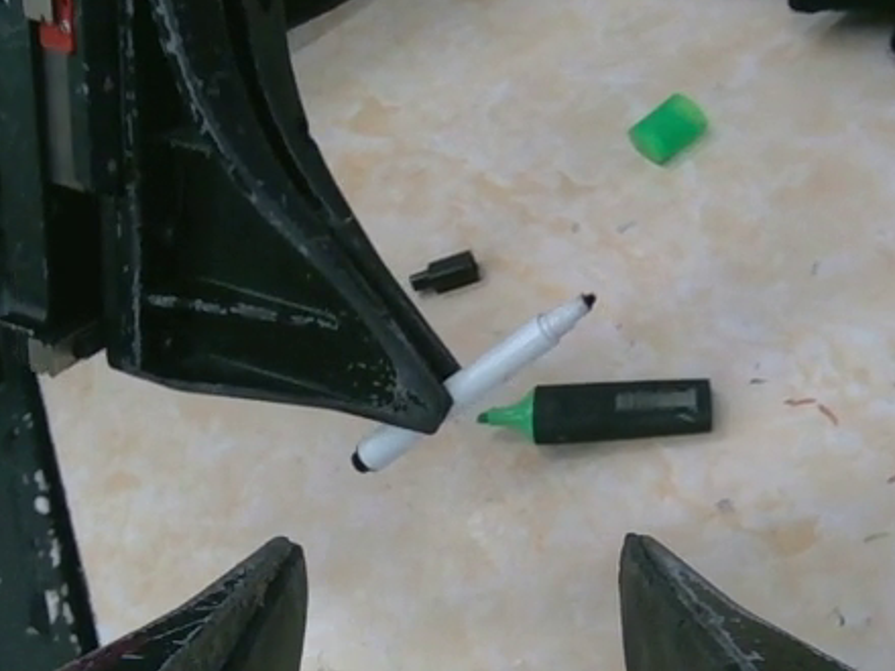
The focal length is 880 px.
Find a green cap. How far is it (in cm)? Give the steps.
Pixel: (676, 123)
Endpoints: (642, 152), (699, 107)
Apparent size = √((699 − 642)² + (152 − 107)²) = 73 px
Real size ≈ 3.6 cm
Distance = focal length × real size / apparent size = 880 × 3.6 / 73 = 43.4 cm
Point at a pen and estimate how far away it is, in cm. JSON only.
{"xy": [540, 336], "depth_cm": 21.5}
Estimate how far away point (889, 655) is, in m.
0.30
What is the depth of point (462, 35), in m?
0.54
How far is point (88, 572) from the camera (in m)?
0.42
